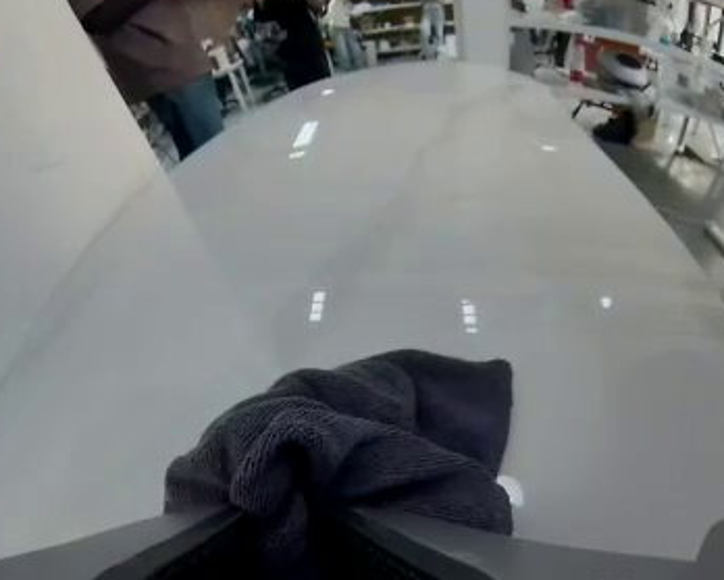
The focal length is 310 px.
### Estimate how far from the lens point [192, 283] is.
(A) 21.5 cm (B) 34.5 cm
(A) 21.5 cm

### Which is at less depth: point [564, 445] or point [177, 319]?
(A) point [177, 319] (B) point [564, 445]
(B) point [564, 445]

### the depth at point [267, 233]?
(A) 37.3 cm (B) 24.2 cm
(B) 24.2 cm

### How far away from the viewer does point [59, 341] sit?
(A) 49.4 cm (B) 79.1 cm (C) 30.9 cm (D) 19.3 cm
(D) 19.3 cm

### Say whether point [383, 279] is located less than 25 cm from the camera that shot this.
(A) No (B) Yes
(B) Yes

